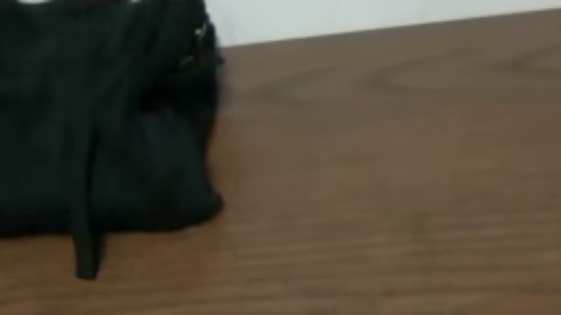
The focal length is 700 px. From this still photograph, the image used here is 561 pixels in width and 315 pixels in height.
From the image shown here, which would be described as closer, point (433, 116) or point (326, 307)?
point (326, 307)

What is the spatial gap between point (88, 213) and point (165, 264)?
2.01 inches

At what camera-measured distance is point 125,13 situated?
1.672 ft

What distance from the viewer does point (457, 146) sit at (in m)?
0.439

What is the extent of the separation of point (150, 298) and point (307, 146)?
0.494 ft

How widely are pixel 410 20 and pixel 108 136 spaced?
12.41 inches

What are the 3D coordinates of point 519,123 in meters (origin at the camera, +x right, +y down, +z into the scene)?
(0.161, -0.023, 0.450)

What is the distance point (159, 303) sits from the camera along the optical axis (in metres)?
0.364

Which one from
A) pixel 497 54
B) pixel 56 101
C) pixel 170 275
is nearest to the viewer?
pixel 170 275

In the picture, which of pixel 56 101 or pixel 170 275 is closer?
pixel 170 275

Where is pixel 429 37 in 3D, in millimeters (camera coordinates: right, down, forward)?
(128, -103, 580)

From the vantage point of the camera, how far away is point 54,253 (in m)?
0.411

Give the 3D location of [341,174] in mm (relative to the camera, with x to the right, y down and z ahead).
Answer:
(39, 10, 432)

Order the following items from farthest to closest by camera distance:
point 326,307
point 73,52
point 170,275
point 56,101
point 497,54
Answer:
1. point 497,54
2. point 73,52
3. point 56,101
4. point 170,275
5. point 326,307

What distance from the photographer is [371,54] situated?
0.571 meters

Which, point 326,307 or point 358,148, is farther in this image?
point 358,148

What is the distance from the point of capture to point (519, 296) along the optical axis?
1.066 ft

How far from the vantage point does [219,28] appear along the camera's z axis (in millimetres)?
617

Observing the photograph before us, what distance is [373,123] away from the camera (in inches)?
18.81

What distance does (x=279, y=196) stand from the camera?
425 millimetres

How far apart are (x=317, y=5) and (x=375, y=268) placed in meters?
0.312

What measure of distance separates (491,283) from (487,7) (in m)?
0.341

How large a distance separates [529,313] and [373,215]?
0.109 m
